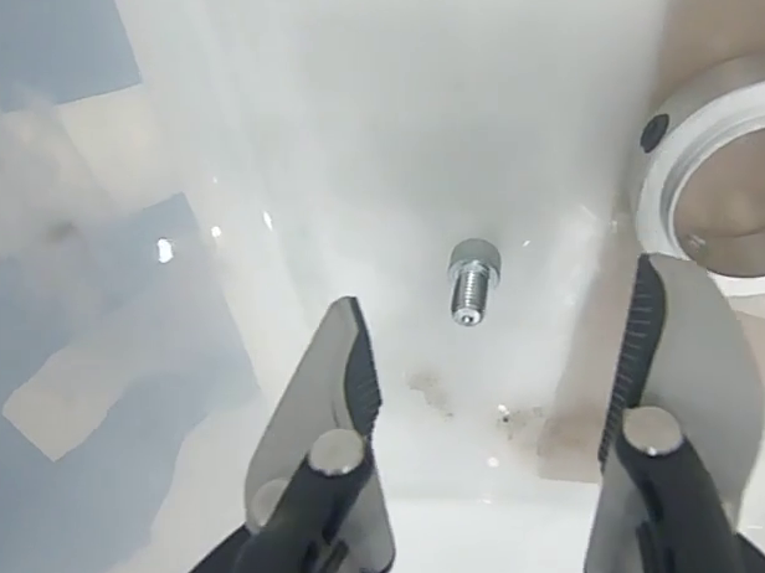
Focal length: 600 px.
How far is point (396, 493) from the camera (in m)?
0.225
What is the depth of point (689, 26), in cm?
10.8
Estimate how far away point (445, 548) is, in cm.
25.8
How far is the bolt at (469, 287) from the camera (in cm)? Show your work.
Physical size ≈ 2.2 cm
Edges: (460, 325), (482, 239)
Apparent size = √((482 - 460)² + (325 - 239)²) = 89 px
Distance = focal length · physical size / apparent size = 600 · 2.2 / 89 = 14.8 cm
